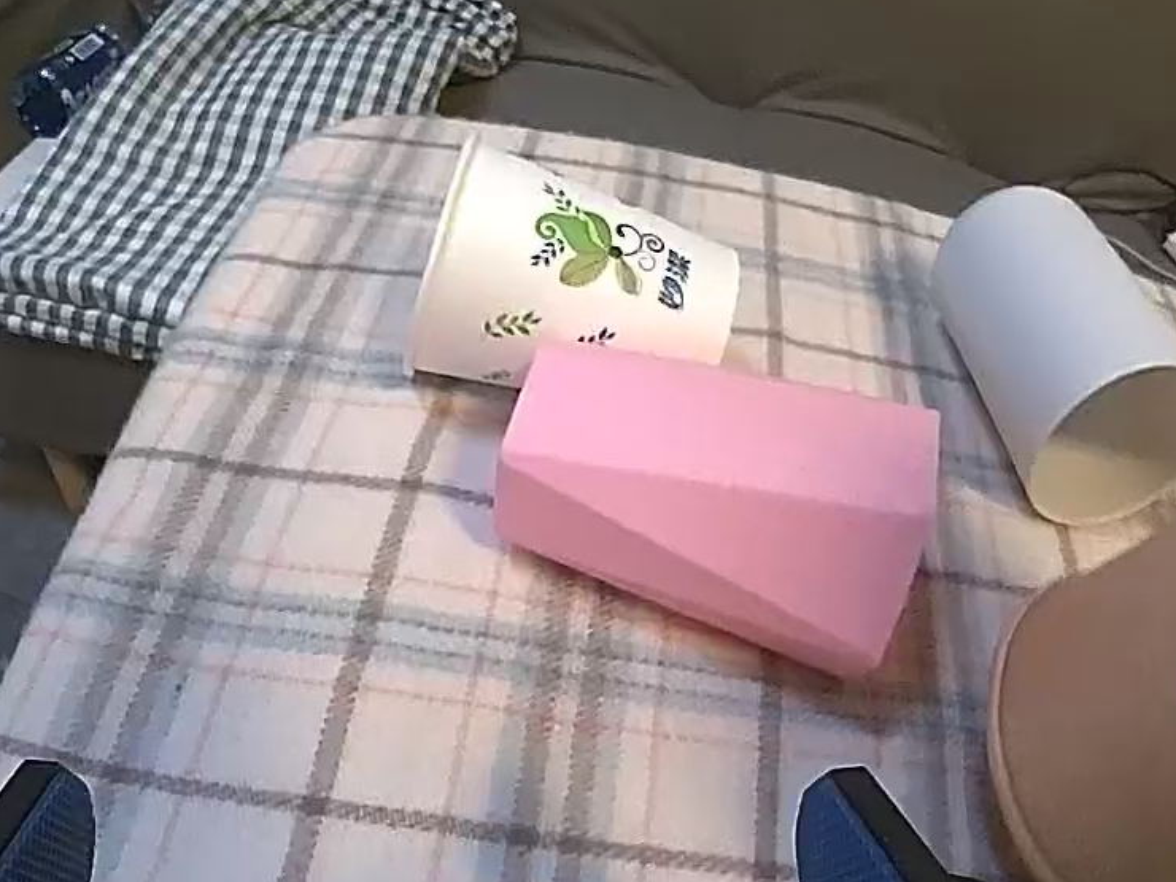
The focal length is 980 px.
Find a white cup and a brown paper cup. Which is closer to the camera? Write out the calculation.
White cup: pixel (536, 256), depth ≈ 23.8 cm
Brown paper cup: pixel (1127, 809), depth ≈ 15.2 cm
Depths: 15.2 < 23.8
Closer to the camera: brown paper cup
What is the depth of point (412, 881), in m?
0.191
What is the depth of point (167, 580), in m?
0.234
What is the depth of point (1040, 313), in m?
0.249
